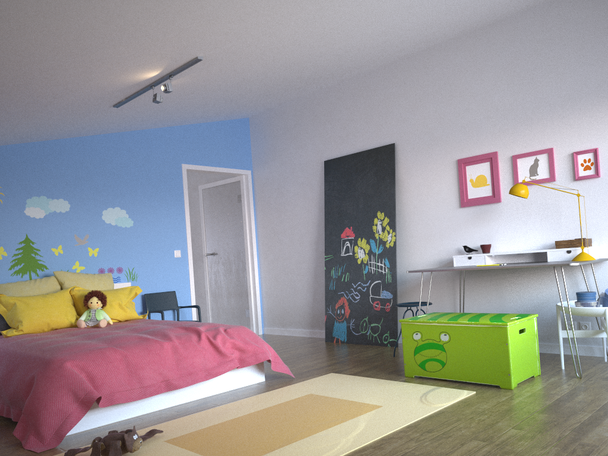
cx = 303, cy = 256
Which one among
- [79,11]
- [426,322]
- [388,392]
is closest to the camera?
[79,11]

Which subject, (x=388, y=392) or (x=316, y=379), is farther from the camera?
(x=316, y=379)

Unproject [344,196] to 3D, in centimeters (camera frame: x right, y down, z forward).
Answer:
(44, -66, 568)

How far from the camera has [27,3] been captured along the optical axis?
2.04 m

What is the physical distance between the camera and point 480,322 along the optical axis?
3.38m

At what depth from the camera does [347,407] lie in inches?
123

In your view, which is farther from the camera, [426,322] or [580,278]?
[580,278]

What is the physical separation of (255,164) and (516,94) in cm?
340

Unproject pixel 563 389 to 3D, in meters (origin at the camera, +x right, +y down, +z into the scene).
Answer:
(1.58, 0.81, 3.20)

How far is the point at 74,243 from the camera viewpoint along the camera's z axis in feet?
17.0

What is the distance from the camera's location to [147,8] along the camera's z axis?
2.37 meters

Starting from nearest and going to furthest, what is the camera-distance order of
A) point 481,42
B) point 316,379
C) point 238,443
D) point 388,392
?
point 238,443
point 388,392
point 316,379
point 481,42

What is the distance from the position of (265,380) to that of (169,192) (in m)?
2.84

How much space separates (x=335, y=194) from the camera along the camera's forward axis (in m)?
5.78

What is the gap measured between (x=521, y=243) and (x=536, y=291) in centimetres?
42

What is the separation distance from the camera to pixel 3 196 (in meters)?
4.76

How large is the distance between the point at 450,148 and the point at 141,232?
3305 mm

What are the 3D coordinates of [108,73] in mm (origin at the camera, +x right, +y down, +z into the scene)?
(-1220, -1141, 3279)

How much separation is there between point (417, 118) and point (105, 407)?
3.76 meters

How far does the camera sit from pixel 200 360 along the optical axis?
3566mm

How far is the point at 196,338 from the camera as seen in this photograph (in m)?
3.68

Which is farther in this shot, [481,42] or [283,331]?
[283,331]

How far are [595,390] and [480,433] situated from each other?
1075 millimetres
